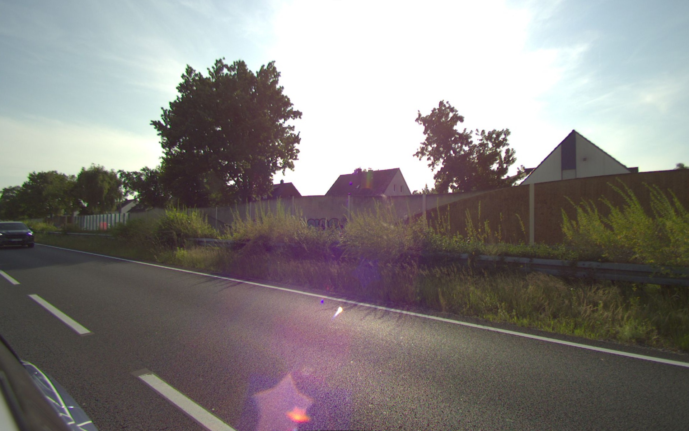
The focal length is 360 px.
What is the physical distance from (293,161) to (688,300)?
46.1m

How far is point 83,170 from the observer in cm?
7937

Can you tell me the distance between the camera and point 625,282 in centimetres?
602

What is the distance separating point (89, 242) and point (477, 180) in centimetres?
2463

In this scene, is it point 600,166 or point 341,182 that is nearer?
point 600,166

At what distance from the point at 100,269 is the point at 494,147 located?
21.3 metres

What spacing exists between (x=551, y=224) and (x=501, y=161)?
659cm

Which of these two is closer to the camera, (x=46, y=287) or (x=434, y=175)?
(x=46, y=287)

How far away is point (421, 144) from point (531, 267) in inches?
689

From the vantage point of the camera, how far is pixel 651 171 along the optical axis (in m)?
15.3

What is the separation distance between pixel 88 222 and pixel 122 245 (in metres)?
64.2

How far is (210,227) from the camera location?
55.3 feet

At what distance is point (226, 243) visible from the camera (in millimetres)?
13897

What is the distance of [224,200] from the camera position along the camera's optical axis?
4214cm

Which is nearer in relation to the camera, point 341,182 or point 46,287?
point 46,287

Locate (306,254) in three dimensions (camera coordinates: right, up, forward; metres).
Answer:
(-1.00, -1.17, 10.85)

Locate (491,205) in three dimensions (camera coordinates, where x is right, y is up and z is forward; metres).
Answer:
(8.27, 0.44, 19.47)

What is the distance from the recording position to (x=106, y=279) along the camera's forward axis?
9.46 m

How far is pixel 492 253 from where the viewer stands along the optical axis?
7.54 meters

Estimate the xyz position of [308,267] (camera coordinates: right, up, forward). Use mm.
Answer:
(-841, -1393, 9627)

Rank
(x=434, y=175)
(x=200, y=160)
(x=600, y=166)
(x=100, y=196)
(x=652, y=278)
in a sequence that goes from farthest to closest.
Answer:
(x=100, y=196)
(x=200, y=160)
(x=600, y=166)
(x=434, y=175)
(x=652, y=278)

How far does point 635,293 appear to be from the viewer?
17.8ft

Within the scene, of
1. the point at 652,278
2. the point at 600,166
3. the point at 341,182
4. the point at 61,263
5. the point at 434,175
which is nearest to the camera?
the point at 652,278
